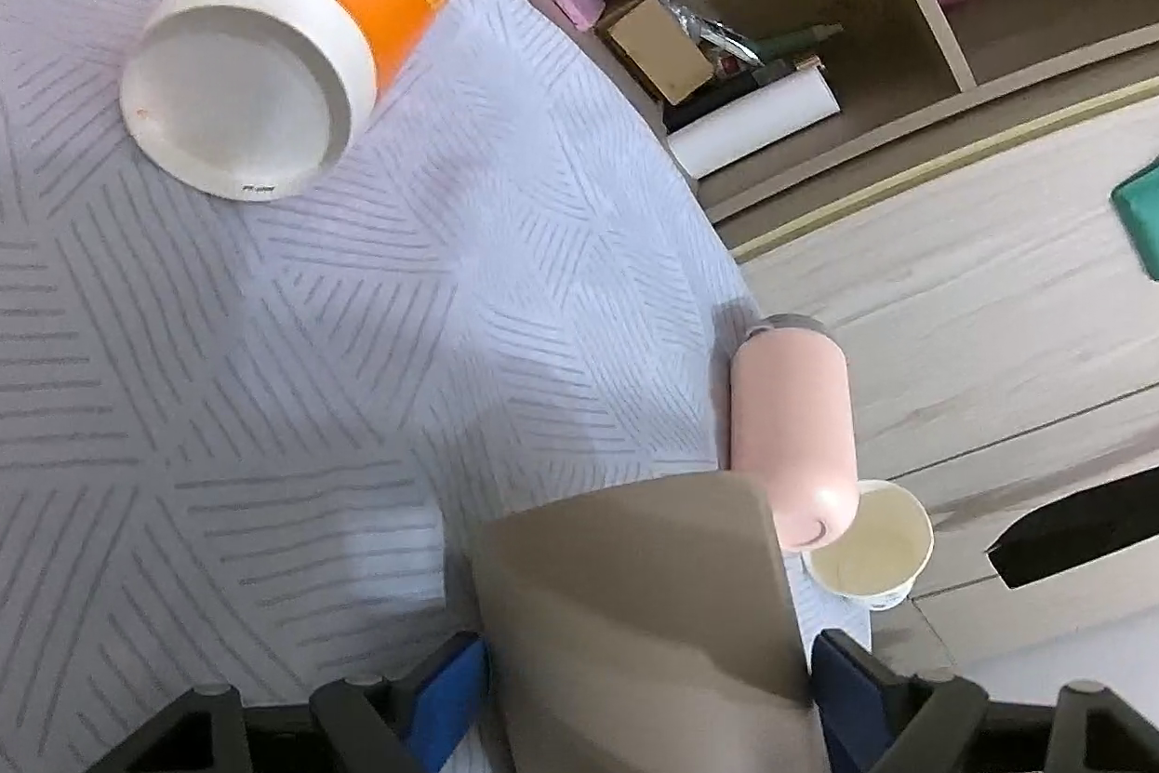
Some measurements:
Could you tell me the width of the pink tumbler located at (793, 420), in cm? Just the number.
6
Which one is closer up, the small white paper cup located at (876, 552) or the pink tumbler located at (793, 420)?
pink tumbler
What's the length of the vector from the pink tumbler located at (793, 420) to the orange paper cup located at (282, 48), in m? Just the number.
0.26
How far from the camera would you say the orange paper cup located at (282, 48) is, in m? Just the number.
0.10
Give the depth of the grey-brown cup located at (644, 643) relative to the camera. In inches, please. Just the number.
5
